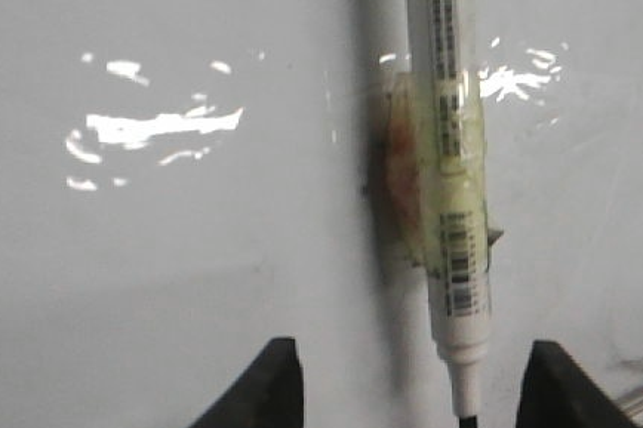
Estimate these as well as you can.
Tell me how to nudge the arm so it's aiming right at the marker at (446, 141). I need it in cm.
0.8 to the right, 2.3 up
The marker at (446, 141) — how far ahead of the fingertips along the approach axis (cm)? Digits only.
6.0
